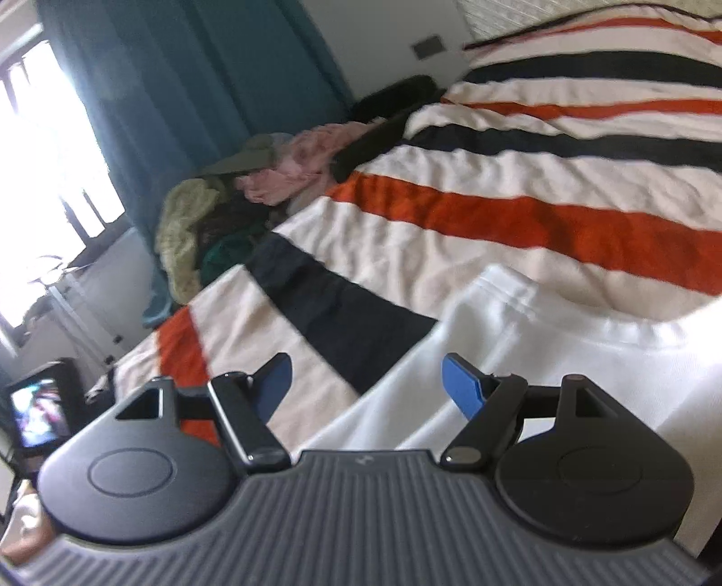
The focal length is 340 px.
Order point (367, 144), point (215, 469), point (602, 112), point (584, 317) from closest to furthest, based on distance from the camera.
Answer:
point (215, 469), point (584, 317), point (602, 112), point (367, 144)

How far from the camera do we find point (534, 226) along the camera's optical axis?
1.004ft

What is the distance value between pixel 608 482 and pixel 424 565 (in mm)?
36

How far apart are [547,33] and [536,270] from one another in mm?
869

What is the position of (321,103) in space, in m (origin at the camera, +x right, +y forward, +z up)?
(-0.264, 1.713, 1.008)

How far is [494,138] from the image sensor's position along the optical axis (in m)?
0.506

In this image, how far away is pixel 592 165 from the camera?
0.333 metres

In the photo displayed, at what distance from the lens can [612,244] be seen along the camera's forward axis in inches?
9.29

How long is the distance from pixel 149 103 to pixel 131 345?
3.838ft

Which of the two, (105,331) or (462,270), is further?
(105,331)

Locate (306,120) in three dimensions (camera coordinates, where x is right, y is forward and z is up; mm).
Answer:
(-340, 1683, 882)

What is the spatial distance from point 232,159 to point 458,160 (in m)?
1.168

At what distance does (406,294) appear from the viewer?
1.075ft

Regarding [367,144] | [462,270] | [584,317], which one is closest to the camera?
[584,317]

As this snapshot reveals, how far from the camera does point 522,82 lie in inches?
25.79

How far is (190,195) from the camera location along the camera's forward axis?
1239mm

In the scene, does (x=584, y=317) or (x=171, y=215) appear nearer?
(x=584, y=317)

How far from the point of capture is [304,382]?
11.38 inches

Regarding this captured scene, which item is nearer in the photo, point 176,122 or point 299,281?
point 299,281

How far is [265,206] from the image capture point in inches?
47.12

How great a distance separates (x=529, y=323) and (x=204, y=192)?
4.442 feet

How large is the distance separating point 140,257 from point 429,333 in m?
1.571

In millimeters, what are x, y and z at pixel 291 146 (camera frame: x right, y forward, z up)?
(-327, 1333, 575)
